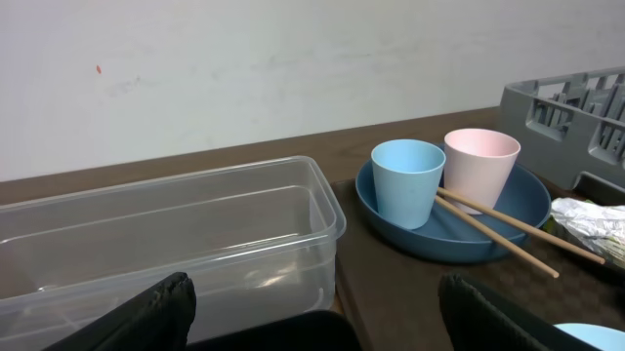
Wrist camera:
[request] Measure the sideways offset of the thin wooden chopstick at x=532, y=230 from the jaws. In centimeters, please. Roughly is fine. Reply in plain English.
[reply] Measured sideways from the fingers, the position of the thin wooden chopstick at x=532, y=230 is 19 cm right.
[request] How far off are the gripper fingertips from the large round blue plate at x=445, y=242 in centimeters? Roughly is fine. Reply in plain English.
[reply] The large round blue plate at x=445, y=242 lies roughly 23 cm from the fingertips.
[request] How much more forward travel do the fingers need to be level with the thin wooden chopstick at x=532, y=230 in centimeters? Roughly is fine. Reply in plain English.
[reply] The thin wooden chopstick at x=532, y=230 lies ahead of the gripper tips, along the gripper axis, by 15 cm.
